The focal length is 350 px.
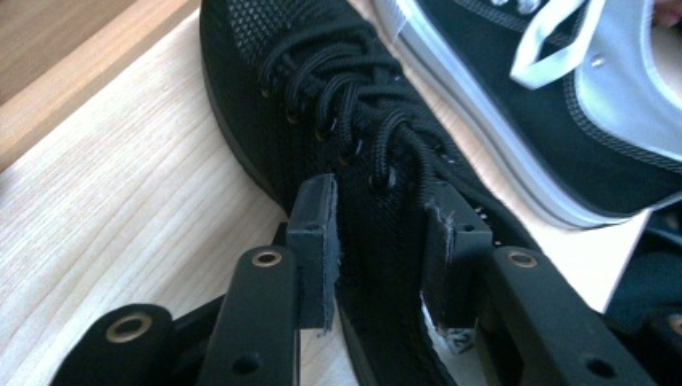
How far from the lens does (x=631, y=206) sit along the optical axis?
0.580ft

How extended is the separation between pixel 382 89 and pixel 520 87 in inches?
4.26

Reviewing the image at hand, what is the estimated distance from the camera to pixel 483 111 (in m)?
0.199

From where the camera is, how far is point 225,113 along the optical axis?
17.6cm

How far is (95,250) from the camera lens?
178 mm

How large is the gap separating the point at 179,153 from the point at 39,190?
0.235ft

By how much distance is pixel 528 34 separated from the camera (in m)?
0.174

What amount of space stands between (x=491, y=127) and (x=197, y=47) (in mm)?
183

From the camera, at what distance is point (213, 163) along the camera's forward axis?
0.197 meters

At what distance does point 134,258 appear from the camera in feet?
0.587

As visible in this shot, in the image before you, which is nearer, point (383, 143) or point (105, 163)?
point (383, 143)

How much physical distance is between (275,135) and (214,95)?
54 millimetres

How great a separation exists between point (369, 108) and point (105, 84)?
0.567 ft

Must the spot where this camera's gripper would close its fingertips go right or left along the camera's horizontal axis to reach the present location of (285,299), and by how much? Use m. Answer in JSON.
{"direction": "left", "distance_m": 0.019}

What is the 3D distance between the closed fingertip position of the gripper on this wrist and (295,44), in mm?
76

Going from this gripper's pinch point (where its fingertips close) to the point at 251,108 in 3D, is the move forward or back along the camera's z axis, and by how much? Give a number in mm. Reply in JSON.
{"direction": "forward", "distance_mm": 47}

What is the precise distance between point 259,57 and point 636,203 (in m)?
0.196

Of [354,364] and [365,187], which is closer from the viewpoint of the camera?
[365,187]

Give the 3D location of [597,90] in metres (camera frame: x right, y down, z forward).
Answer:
(0.138, -0.055, 0.187)

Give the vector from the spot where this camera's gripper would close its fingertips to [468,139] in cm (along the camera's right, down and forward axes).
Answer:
(7.1, -4.2, 10.8)

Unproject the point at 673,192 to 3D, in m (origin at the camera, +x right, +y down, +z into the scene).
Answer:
(0.155, -0.001, 0.162)

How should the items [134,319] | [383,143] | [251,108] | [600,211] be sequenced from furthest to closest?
[600,211] → [251,108] → [383,143] → [134,319]

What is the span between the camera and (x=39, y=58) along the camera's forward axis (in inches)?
7.67

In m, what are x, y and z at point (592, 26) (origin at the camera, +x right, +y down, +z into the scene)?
(0.118, -0.078, 0.162)

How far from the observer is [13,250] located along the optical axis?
0.173m

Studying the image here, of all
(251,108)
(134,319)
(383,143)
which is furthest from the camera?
(251,108)

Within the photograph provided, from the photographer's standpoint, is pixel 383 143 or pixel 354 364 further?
pixel 354 364
